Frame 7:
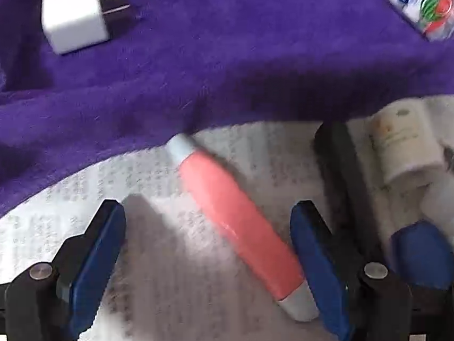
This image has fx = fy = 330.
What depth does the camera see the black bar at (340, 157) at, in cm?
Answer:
11.6 cm
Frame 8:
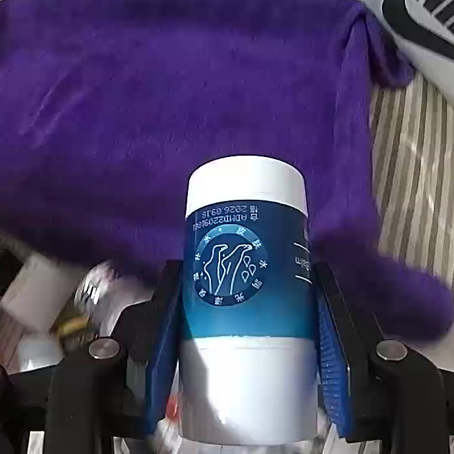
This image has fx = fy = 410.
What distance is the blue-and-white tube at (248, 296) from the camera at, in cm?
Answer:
9.1 cm
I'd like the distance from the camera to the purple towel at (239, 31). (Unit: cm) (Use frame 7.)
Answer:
16.4 cm
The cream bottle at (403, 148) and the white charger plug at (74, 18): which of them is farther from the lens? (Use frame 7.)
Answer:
the white charger plug
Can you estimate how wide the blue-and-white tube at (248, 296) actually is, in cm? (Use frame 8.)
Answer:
3.3 cm
